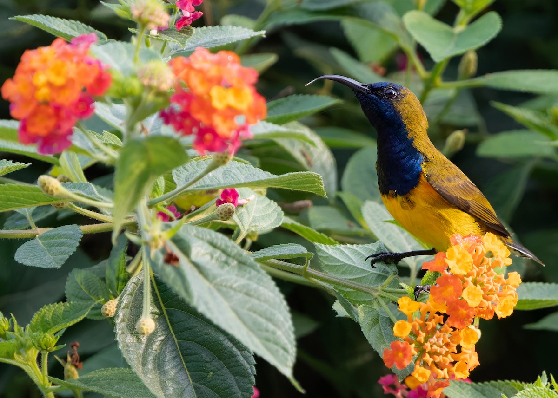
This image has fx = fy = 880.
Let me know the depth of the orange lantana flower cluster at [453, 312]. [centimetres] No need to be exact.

The camera is 27 centimetres from the orange lantana flower cluster at [453, 312].

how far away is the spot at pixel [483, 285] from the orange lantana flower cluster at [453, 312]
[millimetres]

Roughly 13 millimetres in a straight line.

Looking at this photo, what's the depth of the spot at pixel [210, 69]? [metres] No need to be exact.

0.22 metres, roughly.

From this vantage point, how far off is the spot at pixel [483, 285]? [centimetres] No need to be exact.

Close to 27 centimetres.

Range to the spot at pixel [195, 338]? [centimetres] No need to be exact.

Approximately 28 centimetres.

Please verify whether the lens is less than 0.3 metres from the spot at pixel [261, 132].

Yes.

